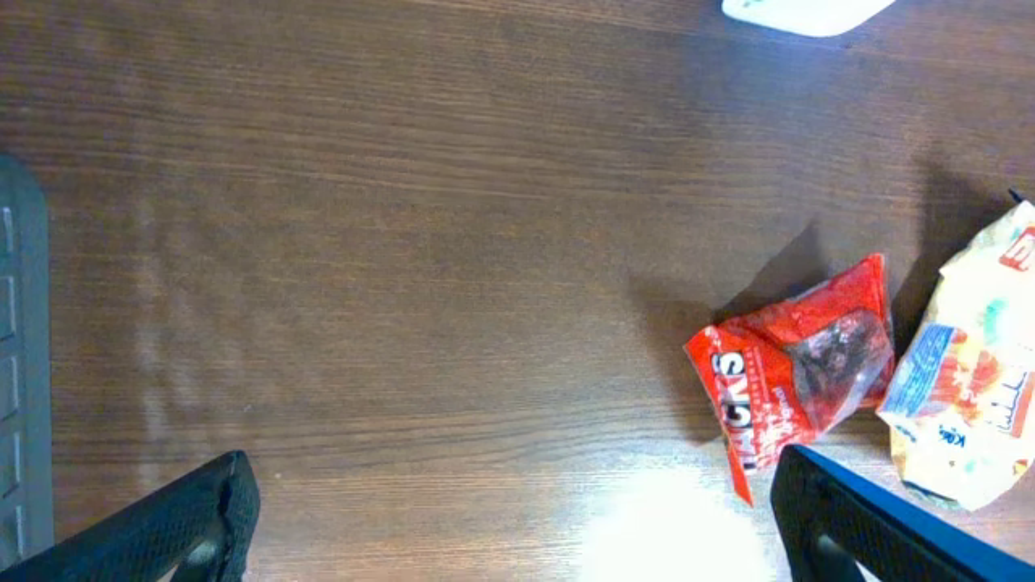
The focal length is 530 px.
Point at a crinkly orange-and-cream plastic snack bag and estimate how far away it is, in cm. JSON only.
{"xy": [958, 413], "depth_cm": 32.3}
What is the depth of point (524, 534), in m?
0.350
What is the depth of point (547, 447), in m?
0.345
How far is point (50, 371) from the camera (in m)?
0.287
